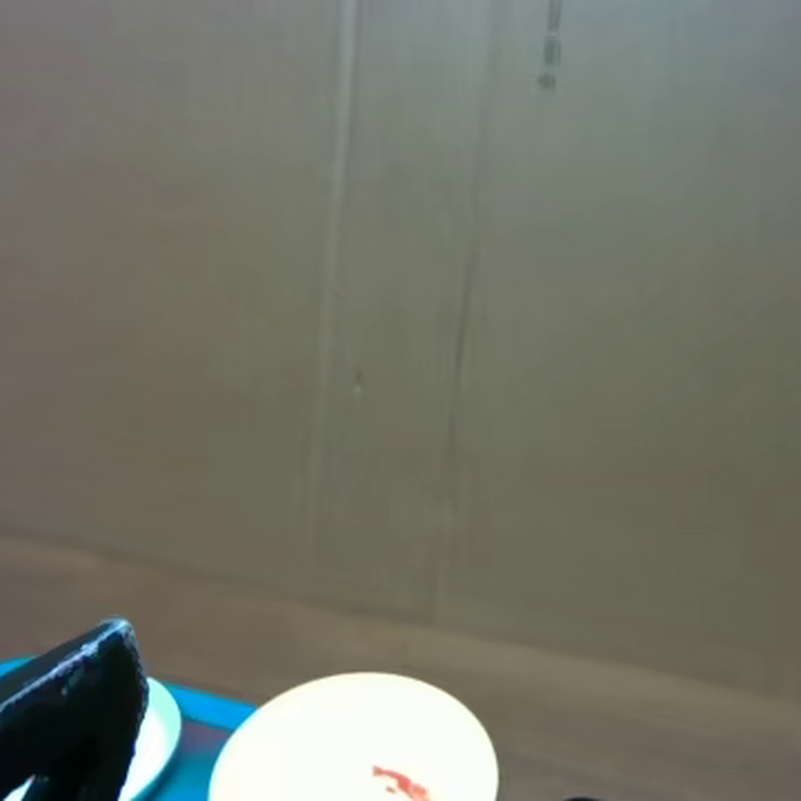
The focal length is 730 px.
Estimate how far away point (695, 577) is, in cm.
67.3
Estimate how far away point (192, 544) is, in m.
0.787
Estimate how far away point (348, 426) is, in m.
0.727
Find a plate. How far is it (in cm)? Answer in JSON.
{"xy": [366, 737], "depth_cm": 53.0}
